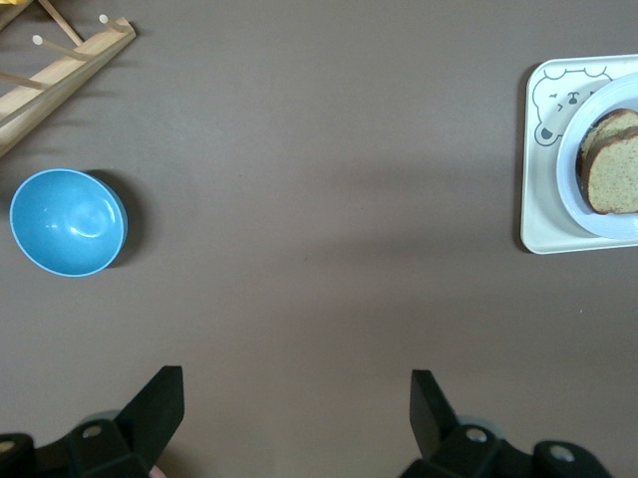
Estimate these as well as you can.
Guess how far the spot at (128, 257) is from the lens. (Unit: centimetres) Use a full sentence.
The estimated depth of the spot at (128, 257) from the camera is 53.7 cm.
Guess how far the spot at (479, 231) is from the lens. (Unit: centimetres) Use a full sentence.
The estimated depth of the spot at (479, 231) from the camera is 56.1 cm.
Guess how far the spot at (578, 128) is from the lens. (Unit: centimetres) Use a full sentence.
The estimated depth of the spot at (578, 128) from the camera is 51.8 cm.
